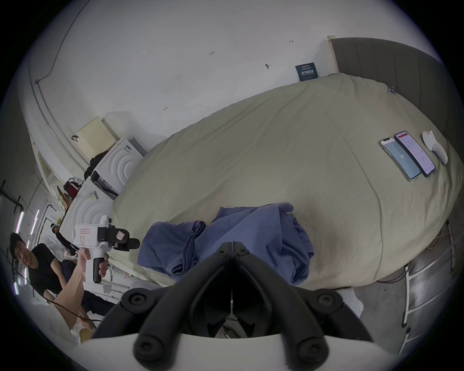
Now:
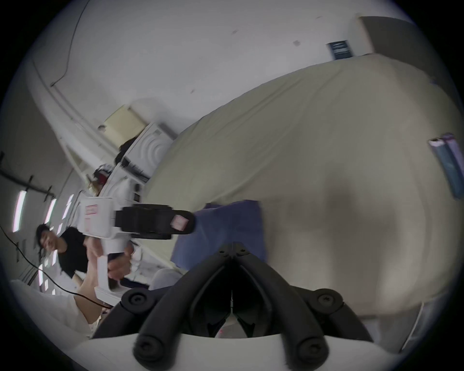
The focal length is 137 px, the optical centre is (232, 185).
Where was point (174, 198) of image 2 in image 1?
[145, 212]
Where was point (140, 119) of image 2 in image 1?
[112, 133]
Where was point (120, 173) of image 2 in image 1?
[90, 187]
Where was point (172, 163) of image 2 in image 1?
[142, 179]
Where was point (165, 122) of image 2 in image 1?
[136, 138]
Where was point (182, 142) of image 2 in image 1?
[152, 158]
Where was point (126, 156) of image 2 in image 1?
[96, 170]
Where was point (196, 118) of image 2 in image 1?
[166, 135]
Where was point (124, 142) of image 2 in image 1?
[95, 156]
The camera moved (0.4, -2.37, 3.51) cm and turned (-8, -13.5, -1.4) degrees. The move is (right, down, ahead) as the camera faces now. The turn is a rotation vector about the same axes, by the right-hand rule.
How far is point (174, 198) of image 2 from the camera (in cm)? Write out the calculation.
Same point in image 1: (145, 212)
Lens distortion: too large to triangulate
Depth ≈ 54.6 cm
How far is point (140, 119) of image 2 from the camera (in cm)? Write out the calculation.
Same point in image 1: (112, 133)
Lens distortion: too large to triangulate
Depth ≈ 141.5 cm
